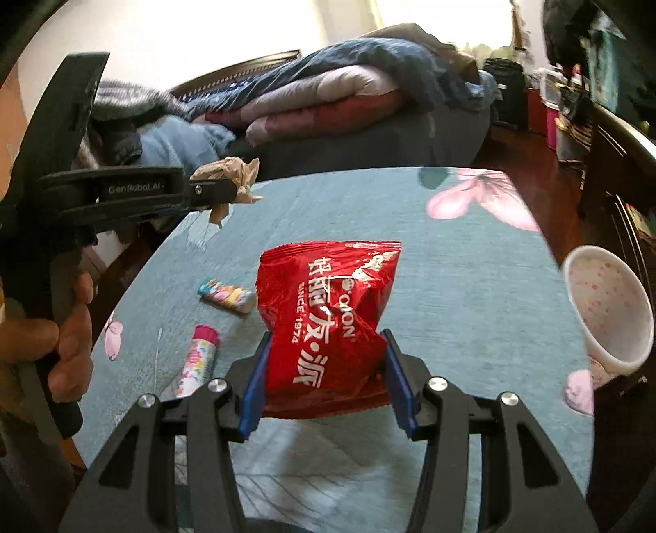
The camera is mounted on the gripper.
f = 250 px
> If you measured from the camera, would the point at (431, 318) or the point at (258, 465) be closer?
point at (258, 465)
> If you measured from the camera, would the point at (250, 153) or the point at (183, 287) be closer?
point at (183, 287)
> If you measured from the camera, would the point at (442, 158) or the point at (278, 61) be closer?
point at (442, 158)
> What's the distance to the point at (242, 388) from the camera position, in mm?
72
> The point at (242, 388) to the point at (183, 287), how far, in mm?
259
